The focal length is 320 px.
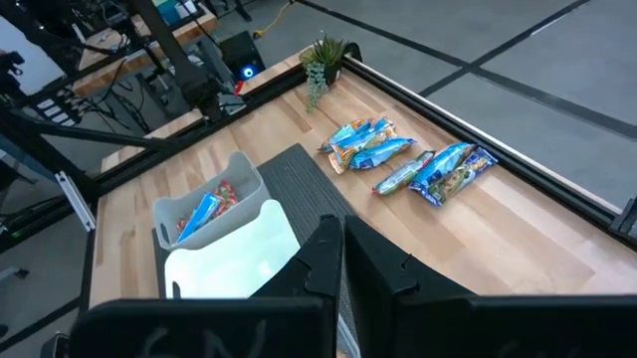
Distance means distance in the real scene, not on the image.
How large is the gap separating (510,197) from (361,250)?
1.567ft

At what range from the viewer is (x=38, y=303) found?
1.871m

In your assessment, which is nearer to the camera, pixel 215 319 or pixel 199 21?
pixel 215 319

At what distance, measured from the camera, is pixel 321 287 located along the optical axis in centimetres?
6.1

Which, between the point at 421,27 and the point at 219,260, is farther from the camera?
the point at 421,27

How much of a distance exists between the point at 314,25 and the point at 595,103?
2.561 meters

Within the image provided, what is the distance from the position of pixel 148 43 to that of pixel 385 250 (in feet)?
6.037

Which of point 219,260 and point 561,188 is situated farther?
point 219,260

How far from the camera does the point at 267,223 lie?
53.0 centimetres

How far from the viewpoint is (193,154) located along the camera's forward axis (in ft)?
2.685

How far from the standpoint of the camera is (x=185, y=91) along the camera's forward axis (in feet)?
2.488

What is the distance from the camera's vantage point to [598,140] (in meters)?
1.436

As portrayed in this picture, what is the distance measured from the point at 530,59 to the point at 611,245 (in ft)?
6.545

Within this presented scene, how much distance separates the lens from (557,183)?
45.0cm

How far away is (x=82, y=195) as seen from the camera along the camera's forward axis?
2.585ft

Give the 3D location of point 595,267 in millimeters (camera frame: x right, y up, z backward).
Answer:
(329, -106, -378)

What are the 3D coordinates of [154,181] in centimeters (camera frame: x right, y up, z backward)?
(-39.6, -1.1, -79.2)

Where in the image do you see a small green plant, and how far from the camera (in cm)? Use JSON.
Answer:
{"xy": [324, 55], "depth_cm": 78.5}
